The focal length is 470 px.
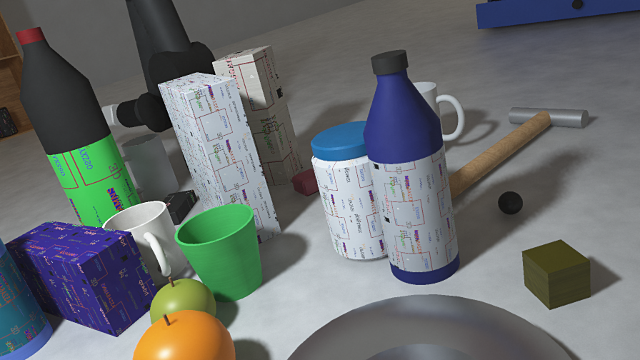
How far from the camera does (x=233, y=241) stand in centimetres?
46.3

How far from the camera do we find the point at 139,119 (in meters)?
1.029

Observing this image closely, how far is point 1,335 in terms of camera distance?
1.545 ft

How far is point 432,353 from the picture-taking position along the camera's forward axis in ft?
1.191

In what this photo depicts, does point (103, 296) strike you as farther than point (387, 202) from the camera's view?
Yes

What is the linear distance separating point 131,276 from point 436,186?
1.074ft

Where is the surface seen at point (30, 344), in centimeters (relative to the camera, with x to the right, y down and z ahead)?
(-30.1, 17.1, 49.0)

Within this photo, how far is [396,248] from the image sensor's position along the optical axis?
444 mm

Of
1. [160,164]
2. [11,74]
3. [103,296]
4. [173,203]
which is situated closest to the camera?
[103,296]

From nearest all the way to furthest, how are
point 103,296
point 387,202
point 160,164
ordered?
point 387,202
point 103,296
point 160,164

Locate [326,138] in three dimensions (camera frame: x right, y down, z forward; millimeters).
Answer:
(6, -44, 491)

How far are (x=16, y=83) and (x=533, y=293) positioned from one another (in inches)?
90.09

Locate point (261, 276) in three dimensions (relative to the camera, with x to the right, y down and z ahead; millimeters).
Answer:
(-64, 105, 514)

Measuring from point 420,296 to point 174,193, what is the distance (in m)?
0.496

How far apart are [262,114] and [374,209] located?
305 millimetres

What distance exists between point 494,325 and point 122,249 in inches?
14.32

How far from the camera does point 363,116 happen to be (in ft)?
3.293

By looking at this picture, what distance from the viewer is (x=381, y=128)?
39.8cm

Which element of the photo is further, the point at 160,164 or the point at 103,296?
the point at 160,164

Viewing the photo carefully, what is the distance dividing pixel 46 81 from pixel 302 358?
48.1 cm

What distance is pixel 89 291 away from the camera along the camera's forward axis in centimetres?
46.7

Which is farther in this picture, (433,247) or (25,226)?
(25,226)

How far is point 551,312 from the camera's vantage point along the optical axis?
379 millimetres
